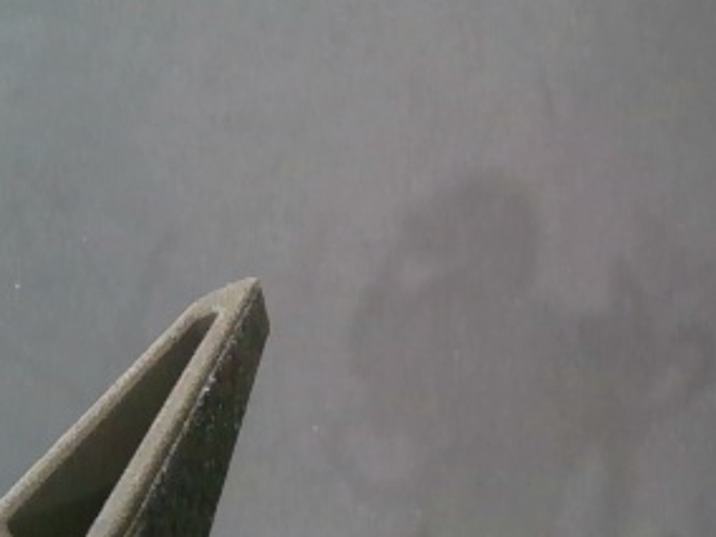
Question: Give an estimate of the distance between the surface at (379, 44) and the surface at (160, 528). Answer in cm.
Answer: Roughly 36.8 centimetres in a straight line.

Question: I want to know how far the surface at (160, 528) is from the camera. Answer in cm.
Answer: Looks like 8.8 centimetres.

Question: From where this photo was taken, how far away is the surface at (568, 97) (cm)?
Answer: 39.6 centimetres from the camera.

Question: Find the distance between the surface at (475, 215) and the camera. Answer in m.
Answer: I'd estimate 0.385 metres.

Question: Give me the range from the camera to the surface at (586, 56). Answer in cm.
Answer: 40.3 centimetres, roughly.

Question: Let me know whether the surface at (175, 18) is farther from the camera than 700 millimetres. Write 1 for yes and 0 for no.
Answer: 0

